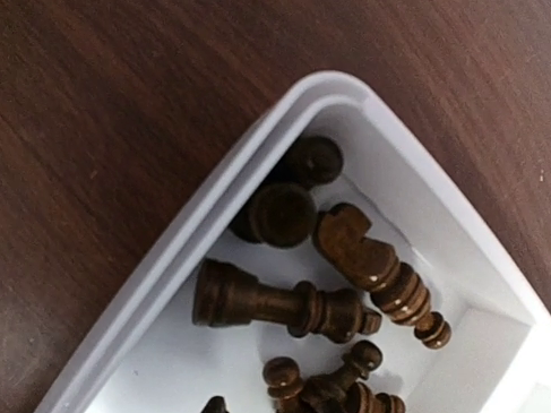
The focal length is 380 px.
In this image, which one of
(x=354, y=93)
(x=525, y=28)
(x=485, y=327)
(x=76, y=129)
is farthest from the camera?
(x=525, y=28)

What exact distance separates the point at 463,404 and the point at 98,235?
12.6 cm

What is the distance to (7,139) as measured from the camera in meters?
0.091

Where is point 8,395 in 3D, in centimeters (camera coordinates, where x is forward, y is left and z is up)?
(9.1, 8.5, -6.0)

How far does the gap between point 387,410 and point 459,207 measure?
0.247 feet

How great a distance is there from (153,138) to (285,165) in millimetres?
41

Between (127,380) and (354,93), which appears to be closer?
(354,93)

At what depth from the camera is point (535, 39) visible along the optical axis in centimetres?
15.0

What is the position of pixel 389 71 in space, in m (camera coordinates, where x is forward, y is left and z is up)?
(0.124, -0.040, 0.047)

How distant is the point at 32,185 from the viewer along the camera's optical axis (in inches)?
3.69

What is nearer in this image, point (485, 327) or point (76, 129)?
point (76, 129)

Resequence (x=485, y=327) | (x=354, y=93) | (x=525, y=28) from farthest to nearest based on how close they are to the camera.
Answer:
(x=525, y=28)
(x=485, y=327)
(x=354, y=93)

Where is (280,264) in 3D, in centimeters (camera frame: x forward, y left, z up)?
(11.0, -0.1, -1.7)

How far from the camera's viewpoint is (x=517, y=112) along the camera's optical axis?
14.4 cm

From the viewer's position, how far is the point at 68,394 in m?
0.060

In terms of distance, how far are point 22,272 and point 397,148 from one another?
10.6 cm

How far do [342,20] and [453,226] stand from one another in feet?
0.256

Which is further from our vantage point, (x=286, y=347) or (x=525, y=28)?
(x=525, y=28)

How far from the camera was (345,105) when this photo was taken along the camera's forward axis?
7.5 centimetres

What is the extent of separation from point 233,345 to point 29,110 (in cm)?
9.2

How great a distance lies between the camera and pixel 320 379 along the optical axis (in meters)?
0.110

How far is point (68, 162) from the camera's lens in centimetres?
9.7

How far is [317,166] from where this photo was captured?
0.087m
